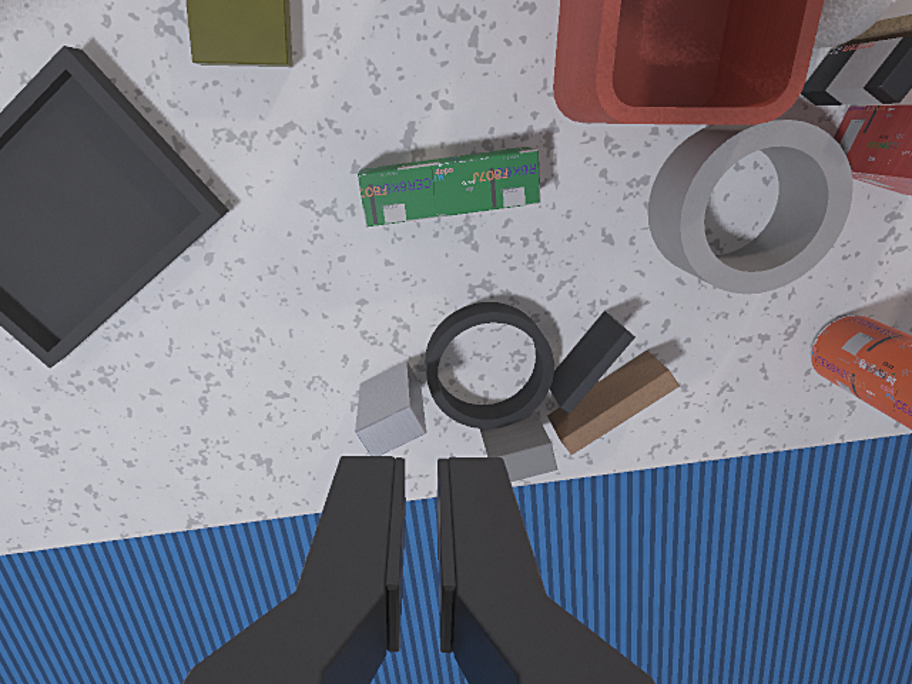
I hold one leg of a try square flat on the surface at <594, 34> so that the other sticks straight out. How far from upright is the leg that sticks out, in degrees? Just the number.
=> 89
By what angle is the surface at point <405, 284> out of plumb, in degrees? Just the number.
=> 90
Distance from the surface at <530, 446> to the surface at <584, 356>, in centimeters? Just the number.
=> 7.6
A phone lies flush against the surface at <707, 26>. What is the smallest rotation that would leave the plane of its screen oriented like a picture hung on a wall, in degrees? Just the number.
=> 90
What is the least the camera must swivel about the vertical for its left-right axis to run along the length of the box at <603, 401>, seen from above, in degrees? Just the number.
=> 36
